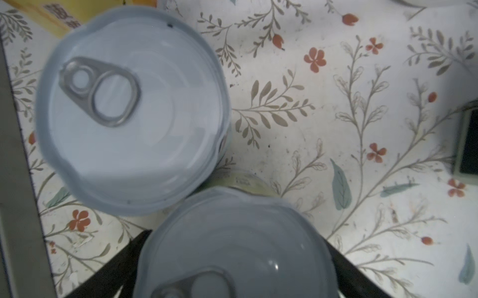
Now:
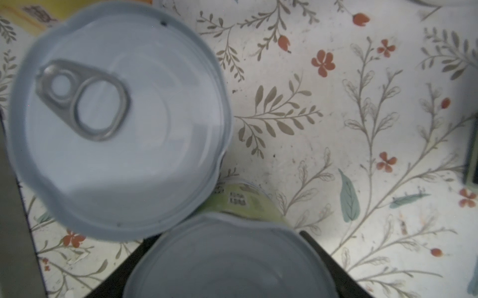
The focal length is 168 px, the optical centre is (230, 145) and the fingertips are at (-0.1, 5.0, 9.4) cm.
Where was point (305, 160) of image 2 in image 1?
[298, 150]
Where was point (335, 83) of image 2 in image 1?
[326, 78]
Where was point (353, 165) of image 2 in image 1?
[344, 155]
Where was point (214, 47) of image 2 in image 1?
[214, 45]
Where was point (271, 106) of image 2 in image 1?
[266, 100]
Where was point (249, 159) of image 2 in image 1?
[245, 149]
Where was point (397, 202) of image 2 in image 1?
[387, 191]
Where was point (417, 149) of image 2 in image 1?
[406, 140]
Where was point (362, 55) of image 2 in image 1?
[351, 53]
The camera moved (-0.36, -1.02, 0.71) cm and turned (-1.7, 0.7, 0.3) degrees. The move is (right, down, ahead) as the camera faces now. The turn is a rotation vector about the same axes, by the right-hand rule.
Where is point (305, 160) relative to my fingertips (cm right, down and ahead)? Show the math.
Same point in image 1: (298, 150)
Lens distortion: small
Corrected for the turn = (298, 150) rotated by (1.7, -0.7, -0.3) degrees = (296, 145)
Disparity in y = 145 - 160 = -15 px
Pixels from centre = 145 - 145 = 0 px
Depth = (focal length * move down - pixels from centre * move ahead) / disparity = (168 * (-1.02) - 0 * 0.71) / (-15) = (-171.36 - 0) / (-15) = -171.36 / (-15) = 11.4 cm
Right of the camera = (x - centre x) * depth / focal length = (305 - 230) * 11.4 / 168 = 5.1 cm
Down from the camera = (y - centre y) * depth / focal length = (160 - 145) * 11.4 / 168 = 1.0 cm
Offset = (right, down, depth) - fingertips = (5.1, 1.0, 11.4) - (-0.1, 5.0, 9.4) = (5.2, -4.0, 2.0) cm
Would the fingertips close on that exact spot? no
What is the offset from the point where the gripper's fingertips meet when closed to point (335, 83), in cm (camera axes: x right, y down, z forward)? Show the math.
Same point in image 1: (326, 78)
Lens distortion: small
Corrected for the turn = (326, 78) rotated by (1.7, -0.7, -0.3) degrees = (324, 72)
Disparity in x = 324 - 335 = -11 px
Pixels from centre = 324 - 230 = 94 px
Depth = (focal length * move right - pixels from centre * move ahead) / disparity = (168 * (-0.36) - 94 * 0.71) / (-11) = (-60.48 - 66.74) / (-11) = -127.22 / (-11) = 11.6 cm
Right of the camera ~ 7.3 cm
Down from the camera ~ -4.0 cm
Offset = (right, down, depth) - fingertips = (7.3, -4.0, 11.6) - (-0.1, 5.0, 9.4) = (7.4, -9.0, 2.2) cm
Would the fingertips close on that exact spot? no
